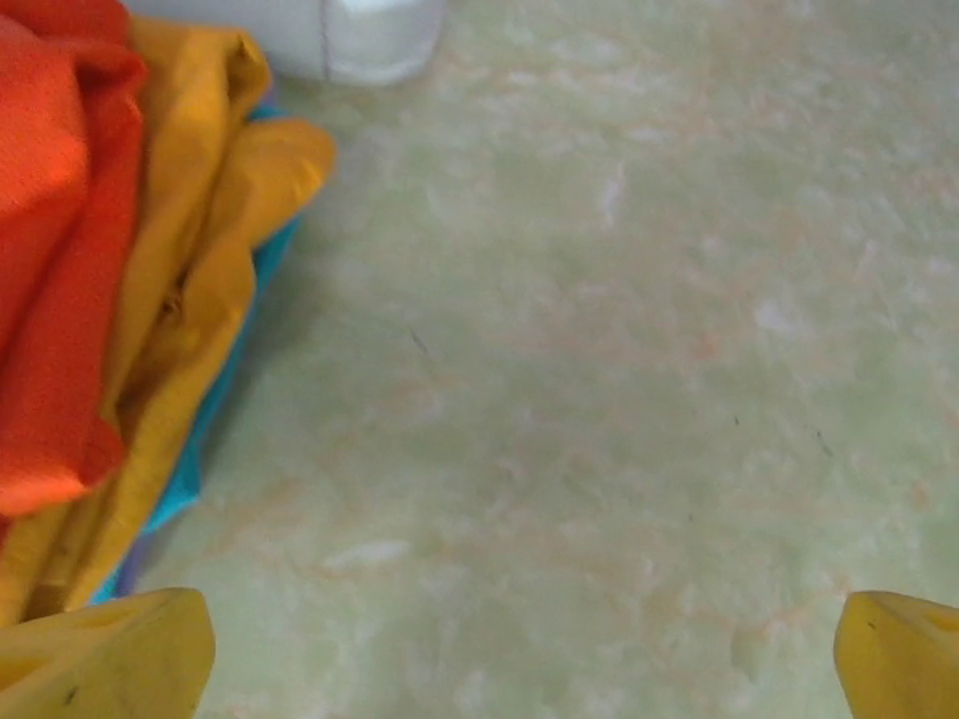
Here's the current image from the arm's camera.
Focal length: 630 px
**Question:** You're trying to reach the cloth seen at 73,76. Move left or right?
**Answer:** Left for the cloth seen at 73,76.

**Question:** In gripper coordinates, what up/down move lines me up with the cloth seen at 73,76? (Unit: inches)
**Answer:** Shift 2.5in up.

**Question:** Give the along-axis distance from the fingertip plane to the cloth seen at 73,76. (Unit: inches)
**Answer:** Looks like 4.9in.

